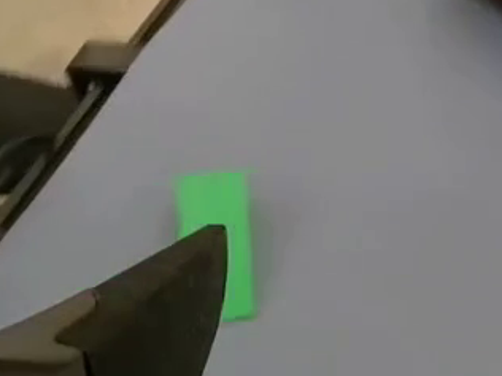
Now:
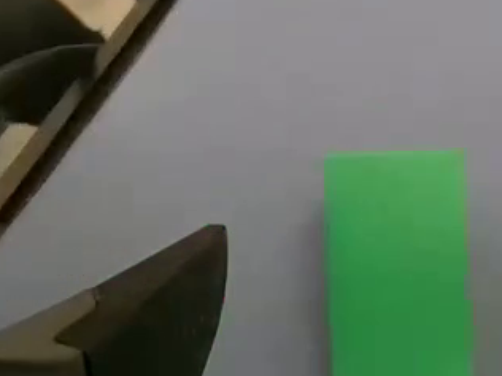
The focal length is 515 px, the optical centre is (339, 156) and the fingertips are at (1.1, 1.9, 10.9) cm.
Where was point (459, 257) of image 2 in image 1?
[241, 222]
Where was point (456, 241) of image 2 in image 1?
[239, 214]
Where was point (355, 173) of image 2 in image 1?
[189, 185]
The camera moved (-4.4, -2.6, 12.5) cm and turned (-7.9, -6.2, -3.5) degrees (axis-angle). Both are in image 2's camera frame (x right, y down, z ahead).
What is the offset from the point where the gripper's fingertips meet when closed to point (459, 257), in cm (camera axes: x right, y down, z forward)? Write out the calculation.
In image 1: (241, 222)
Lens distortion: small
Without the rotation = (241, 222) rotated by (7.9, 6.2, 3.5) degrees = (297, 146)
Disparity in x = 297 - 459 = -162 px
Pixels from centre = 297 - 339 = -42 px
Depth = (focal length * move right - pixels from centre * move ahead) / disparity = (515 * (-4.4) - (-42) * 12.5) / (-162) = (-2266 - (-525)) / (-162) = -1741 / (-162) = 10.7 cm
Right of the camera = (x - centre x) * depth / focal length = (459 - 339) * 10.7 / 515 = 2.5 cm
Down from the camera = (y - centre y) * depth / focal length = (257 - 156) * 10.7 / 515 = 2.1 cm
From the fingertips = (right, down, depth) - fingertips = (2.5, 2.1, 10.7) - (1.1, 1.9, 10.9) = (1.4, 0.2, -0.2) cm
Between the fingers? yes
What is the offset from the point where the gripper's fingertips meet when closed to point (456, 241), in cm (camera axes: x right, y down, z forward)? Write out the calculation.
In image 1: (239, 214)
Lens distortion: small
Without the rotation = (239, 214) rotated by (7.9, 6.2, 3.5) degrees = (295, 138)
Disparity in x = 295 - 456 = -161 px
Pixels from centre = 295 - 339 = -44 px
Depth = (focal length * move right - pixels from centre * move ahead) / disparity = (515 * (-4.4) - (-44) * 12.5) / (-161) = (-2266 - (-550)) / (-161) = -1716 / (-161) = 10.7 cm
Right of the camera = (x - centre x) * depth / focal length = (456 - 339) * 10.7 / 515 = 2.4 cm
Down from the camera = (y - centre y) * depth / focal length = (241 - 156) * 10.7 / 515 = 1.8 cm
From the fingertips = (right, down, depth) - fingertips = (2.4, 1.8, 10.7) - (1.1, 1.9, 10.9) = (1.3, -0.1, -0.2) cm
Between the fingers? yes
